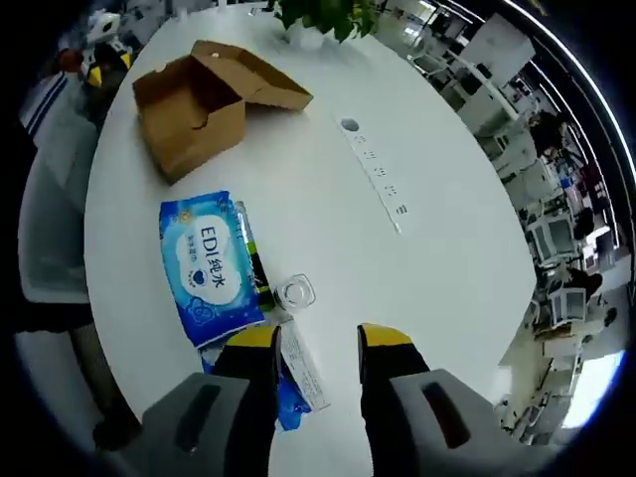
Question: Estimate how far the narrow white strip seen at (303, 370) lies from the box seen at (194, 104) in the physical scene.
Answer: approximately 53.2 centimetres

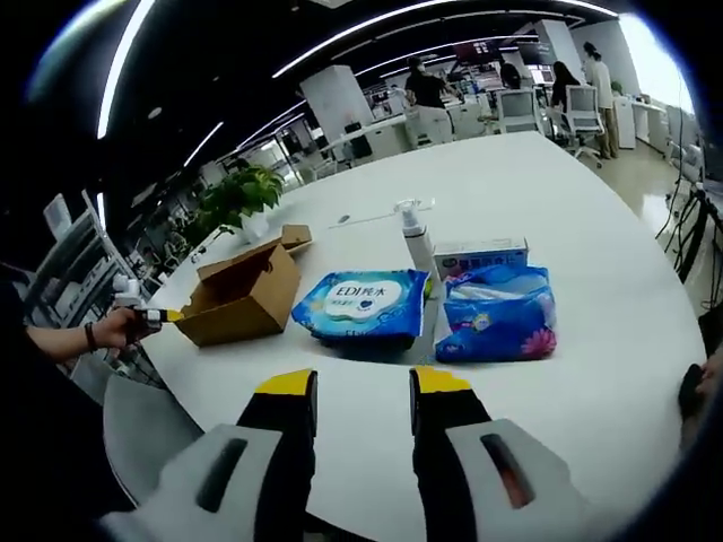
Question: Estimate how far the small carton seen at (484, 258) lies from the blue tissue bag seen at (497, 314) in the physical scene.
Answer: approximately 8.4 centimetres

